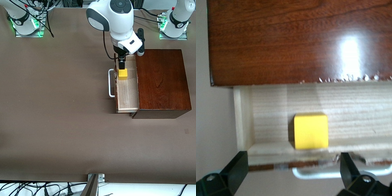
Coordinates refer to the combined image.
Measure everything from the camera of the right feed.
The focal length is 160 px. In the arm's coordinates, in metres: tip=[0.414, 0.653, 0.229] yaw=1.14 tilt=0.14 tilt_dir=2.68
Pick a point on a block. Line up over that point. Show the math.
Block: at (311, 130)
Going straight down, the gripper lands at: (298, 140)
Gap right in the image: about 0.020 m
Gap up in the image: about 0.014 m
Image right, in the arm's axes = (cos(yaw), sin(yaw)) = (cos(1.14), sin(1.14)) = (0.418, 0.909)
Image up, in the arm's axes = (-sin(yaw), cos(yaw)) = (-0.909, 0.418)
Move = gap right * image right + gap up * image up = 0.020 * (0.418, 0.909) + 0.014 * (-0.909, 0.418) = (-0.004, 0.024) m
Goal = tip + move = (0.414, 0.653) + (-0.004, 0.024) = (0.410, 0.677) m
Distance to move = sqrt((-0.004)^2 + 0.024^2) = 0.024 m
Lined up before the move (within 0.02 m)? 0.024 >= 0.02, so no
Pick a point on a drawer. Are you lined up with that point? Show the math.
Drawer: at (358, 110)
Going straight down, the gripper lands at: (298, 140)
Gap right in the image: about 0.105 m
Gap up in the image: about 0.040 m
Image right, in the arm's axes = (cos(yaw), sin(yaw)) = (cos(1.14), sin(1.14)) = (0.418, 0.909)
Image up, in the arm's axes = (-sin(yaw), cos(yaw)) = (-0.909, 0.418)
Move = gap right * image right + gap up * image up = 0.105 * (0.418, 0.909) + 0.040 * (-0.909, 0.418) = (0.008, 0.112) m
Goal = tip + move = (0.414, 0.653) + (0.008, 0.112) = (0.422, 0.765) m
Distance to move = sqrt(0.008^2 + 0.112^2) = 0.112 m
Lined up (within 0.02 m)? 0.112 >= 0.02, so no
